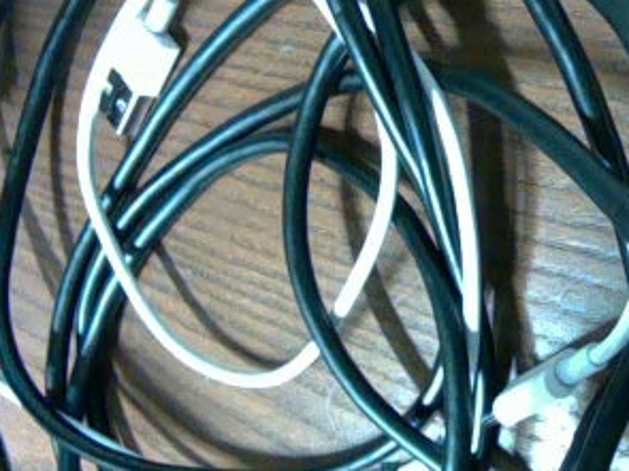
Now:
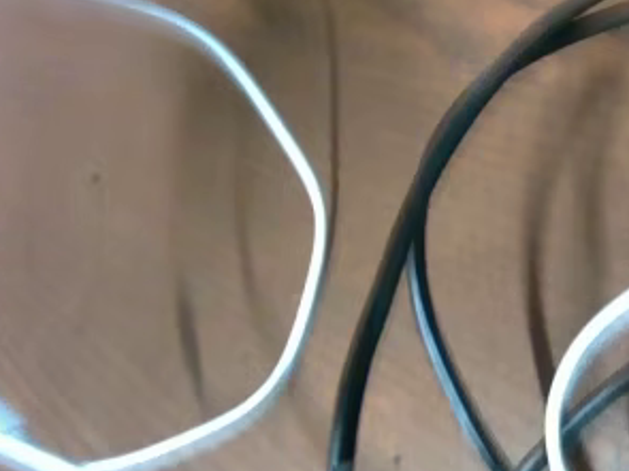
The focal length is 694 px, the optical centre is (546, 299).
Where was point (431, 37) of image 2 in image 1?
out of view
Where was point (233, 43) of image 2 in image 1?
out of view
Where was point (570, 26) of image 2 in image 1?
out of view
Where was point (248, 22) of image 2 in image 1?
out of view
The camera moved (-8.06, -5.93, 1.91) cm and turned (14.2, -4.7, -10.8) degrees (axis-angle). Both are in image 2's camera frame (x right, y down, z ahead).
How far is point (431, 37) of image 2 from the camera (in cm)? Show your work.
In image 1: out of view, so can't triangulate
Depth by eye: about 20.7 cm
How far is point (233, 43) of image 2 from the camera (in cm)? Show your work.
In image 1: out of view, so can't triangulate
Depth by eye: about 25.3 cm
